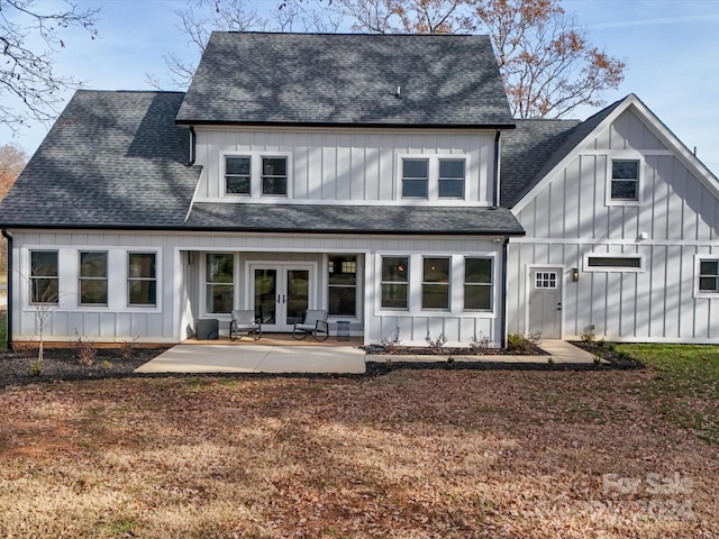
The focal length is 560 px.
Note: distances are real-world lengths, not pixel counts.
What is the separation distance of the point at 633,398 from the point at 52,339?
44.0ft

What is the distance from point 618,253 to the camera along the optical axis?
53.5 ft

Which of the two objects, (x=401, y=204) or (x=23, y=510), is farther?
(x=401, y=204)

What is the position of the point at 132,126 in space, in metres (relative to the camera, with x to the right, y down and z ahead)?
(-6.91, -4.35, 17.16)

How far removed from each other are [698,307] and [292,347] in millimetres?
11558

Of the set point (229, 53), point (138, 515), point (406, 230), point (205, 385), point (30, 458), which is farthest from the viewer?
point (229, 53)

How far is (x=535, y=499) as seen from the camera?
5652mm

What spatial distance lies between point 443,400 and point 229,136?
33.0 ft

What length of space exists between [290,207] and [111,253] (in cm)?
479

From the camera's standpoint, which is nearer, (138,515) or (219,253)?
(138,515)

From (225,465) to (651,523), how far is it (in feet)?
14.5

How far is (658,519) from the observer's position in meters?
5.26

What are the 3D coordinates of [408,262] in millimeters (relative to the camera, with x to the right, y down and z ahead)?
(1275, -191, 14742)

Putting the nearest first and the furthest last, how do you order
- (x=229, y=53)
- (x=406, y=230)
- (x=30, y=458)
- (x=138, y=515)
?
1. (x=138, y=515)
2. (x=30, y=458)
3. (x=406, y=230)
4. (x=229, y=53)

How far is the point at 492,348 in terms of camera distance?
14516 mm

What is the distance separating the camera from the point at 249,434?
25.0ft

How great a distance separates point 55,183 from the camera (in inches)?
600

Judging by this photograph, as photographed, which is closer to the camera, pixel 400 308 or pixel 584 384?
pixel 584 384

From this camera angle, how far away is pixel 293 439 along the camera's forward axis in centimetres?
741

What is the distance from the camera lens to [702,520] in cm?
527

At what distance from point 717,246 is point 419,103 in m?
9.45

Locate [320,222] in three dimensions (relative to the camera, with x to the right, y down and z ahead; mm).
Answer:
(-1018, -1224, 14836)

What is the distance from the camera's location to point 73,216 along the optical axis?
14.3 metres
